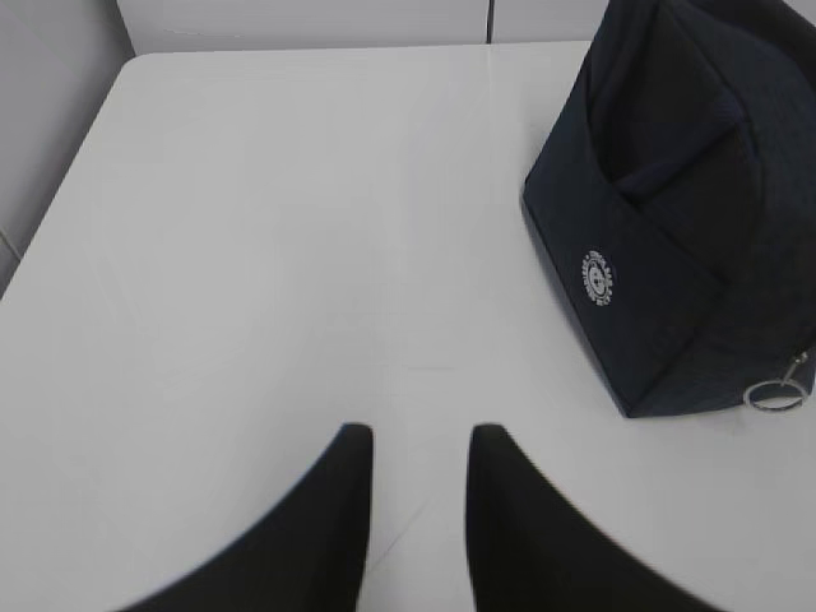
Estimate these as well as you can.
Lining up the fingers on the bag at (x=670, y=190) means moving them 13 cm right and 1 cm up.
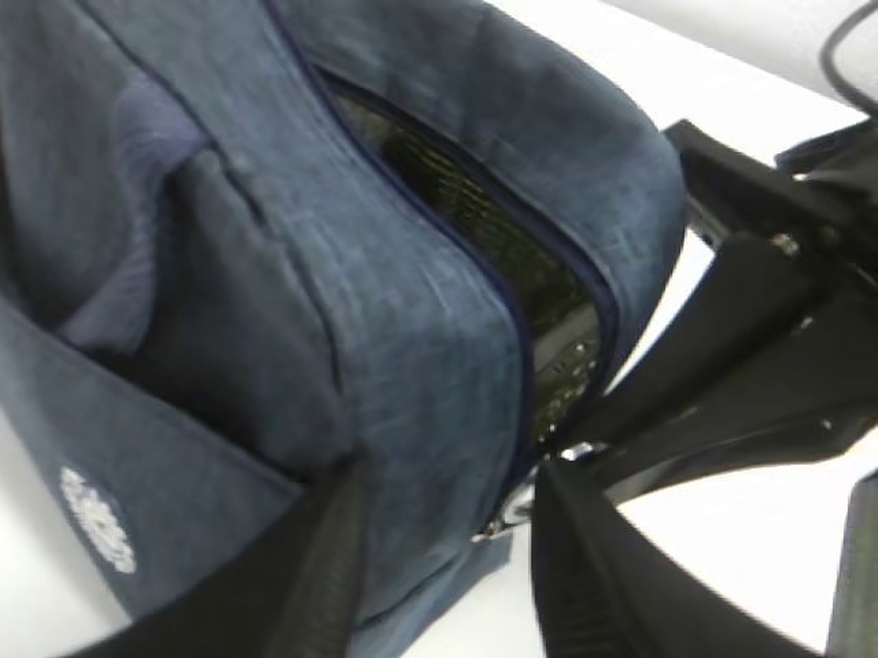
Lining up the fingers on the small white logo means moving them 9 cm left and 4 cm down.
